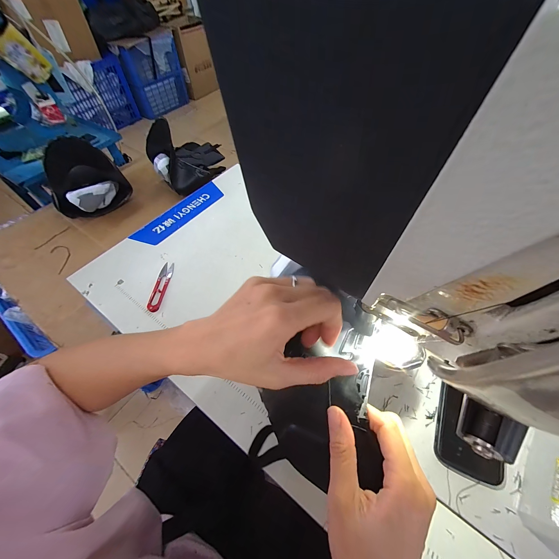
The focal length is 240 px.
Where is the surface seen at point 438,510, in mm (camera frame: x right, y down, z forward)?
(207, 302, 309)

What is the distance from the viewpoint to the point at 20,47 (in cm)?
72.9

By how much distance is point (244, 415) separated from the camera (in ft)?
1.205

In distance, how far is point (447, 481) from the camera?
320mm

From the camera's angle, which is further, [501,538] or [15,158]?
[15,158]

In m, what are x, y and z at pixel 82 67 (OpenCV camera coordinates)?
(-1.430, -1.534, 1.714)

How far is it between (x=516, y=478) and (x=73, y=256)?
1082 millimetres

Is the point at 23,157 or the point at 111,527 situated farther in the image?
the point at 23,157

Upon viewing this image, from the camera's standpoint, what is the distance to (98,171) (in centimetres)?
77.0

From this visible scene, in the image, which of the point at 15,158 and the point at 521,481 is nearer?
the point at 521,481

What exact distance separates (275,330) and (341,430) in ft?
0.361

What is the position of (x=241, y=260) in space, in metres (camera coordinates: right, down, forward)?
(-0.088, -0.044, 0.542)

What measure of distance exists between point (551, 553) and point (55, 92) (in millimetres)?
1621

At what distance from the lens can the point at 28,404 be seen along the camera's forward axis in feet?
0.644

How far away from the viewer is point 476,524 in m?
0.300

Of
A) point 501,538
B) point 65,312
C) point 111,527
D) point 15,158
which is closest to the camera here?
point 111,527

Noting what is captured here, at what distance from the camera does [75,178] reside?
69.6 cm

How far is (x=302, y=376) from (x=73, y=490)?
0.203m

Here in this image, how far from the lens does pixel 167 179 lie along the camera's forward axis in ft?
2.644

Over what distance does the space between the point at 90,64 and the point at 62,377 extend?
2.639 meters

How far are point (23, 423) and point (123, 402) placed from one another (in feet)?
3.454

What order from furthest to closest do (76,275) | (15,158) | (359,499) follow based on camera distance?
(15,158)
(76,275)
(359,499)

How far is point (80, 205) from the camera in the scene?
0.723m
